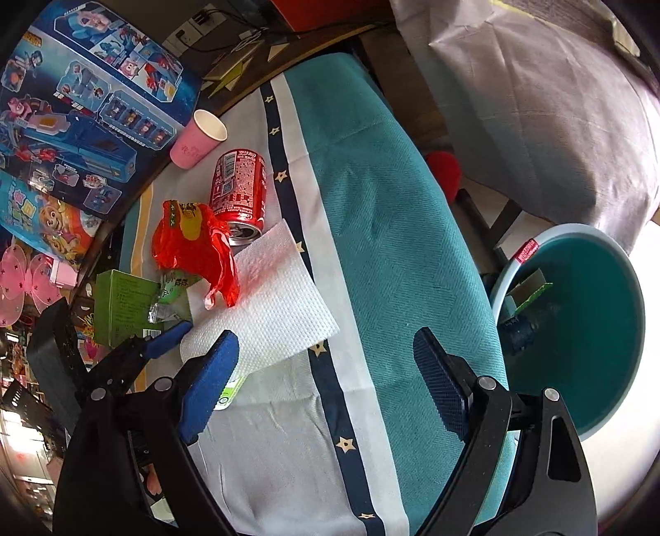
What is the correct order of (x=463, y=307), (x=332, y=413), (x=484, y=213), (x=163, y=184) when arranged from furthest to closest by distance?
(x=484, y=213), (x=163, y=184), (x=332, y=413), (x=463, y=307)

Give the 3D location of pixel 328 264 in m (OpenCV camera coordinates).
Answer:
(0.002, -0.001, 0.214)

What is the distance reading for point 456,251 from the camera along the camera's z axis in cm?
17.2

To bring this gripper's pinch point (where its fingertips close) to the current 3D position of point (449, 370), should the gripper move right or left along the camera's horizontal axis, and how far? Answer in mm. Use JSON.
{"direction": "right", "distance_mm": 43}

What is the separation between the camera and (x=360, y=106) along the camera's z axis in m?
0.244

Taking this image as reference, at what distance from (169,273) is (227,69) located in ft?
1.584

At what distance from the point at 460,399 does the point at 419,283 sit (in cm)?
12.0

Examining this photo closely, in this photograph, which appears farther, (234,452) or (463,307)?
(234,452)

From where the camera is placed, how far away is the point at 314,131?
263 millimetres

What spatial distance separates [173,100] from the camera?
0.353 metres

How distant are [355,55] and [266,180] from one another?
1.006ft

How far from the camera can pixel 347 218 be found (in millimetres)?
217

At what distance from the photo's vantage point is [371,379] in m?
0.175

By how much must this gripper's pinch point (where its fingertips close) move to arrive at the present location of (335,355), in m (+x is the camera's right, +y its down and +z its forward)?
(0.006, 0.034, 0.061)

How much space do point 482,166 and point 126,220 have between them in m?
0.771

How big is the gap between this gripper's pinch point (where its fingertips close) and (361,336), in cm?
6.5

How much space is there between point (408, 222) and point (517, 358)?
32.9 centimetres

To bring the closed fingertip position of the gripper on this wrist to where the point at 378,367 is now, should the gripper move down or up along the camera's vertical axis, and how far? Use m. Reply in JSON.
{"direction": "down", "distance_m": 0.039}

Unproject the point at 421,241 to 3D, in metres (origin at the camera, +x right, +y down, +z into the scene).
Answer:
(0.073, -0.019, 0.185)

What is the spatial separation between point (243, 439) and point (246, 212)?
0.753 ft

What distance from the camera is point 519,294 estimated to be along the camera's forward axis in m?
0.252

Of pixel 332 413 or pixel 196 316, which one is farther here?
pixel 196 316

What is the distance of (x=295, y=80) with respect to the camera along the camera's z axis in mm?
313

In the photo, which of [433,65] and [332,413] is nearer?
[332,413]

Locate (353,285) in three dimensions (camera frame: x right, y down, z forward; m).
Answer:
(0.021, 0.016, 0.200)

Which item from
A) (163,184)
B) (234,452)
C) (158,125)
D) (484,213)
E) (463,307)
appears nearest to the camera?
(463,307)

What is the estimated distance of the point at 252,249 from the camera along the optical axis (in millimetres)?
243
